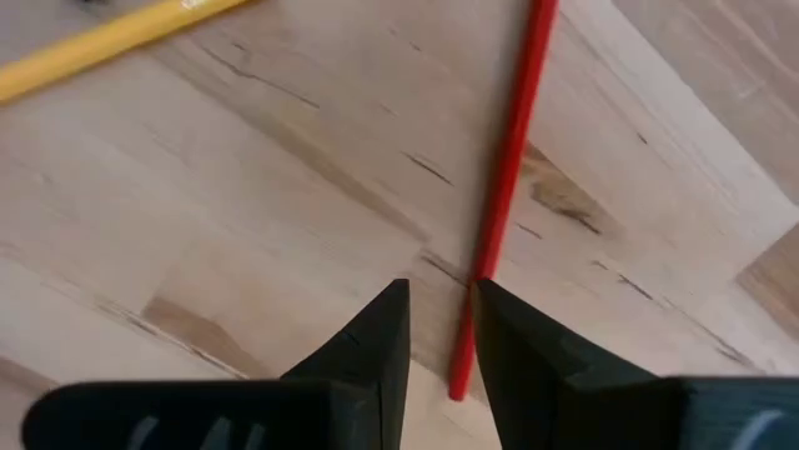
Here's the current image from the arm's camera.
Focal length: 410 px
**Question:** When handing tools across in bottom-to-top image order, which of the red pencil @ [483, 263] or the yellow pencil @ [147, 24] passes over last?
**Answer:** the yellow pencil

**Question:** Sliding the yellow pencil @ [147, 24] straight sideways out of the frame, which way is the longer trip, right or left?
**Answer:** right

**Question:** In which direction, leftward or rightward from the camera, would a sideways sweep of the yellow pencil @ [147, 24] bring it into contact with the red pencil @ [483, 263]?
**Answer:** rightward

